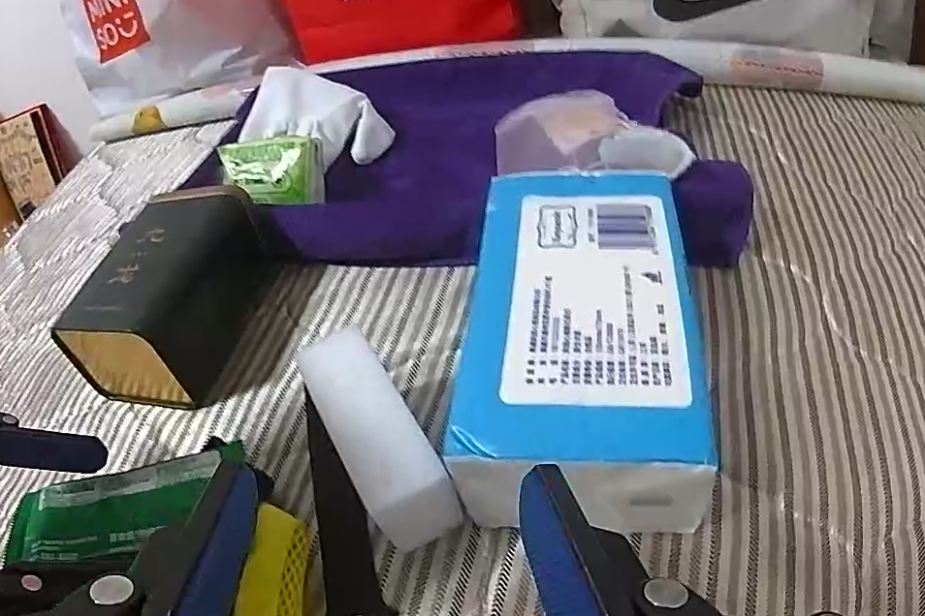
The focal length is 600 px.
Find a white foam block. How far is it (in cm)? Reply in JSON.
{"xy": [405, 488], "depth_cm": 19.3}
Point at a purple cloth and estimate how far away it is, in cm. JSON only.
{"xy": [416, 204], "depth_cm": 32.1}
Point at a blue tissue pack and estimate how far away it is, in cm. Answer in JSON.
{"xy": [583, 375], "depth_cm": 19.1}
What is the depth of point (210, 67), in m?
0.557
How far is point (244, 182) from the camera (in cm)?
37.7
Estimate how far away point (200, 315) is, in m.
0.305
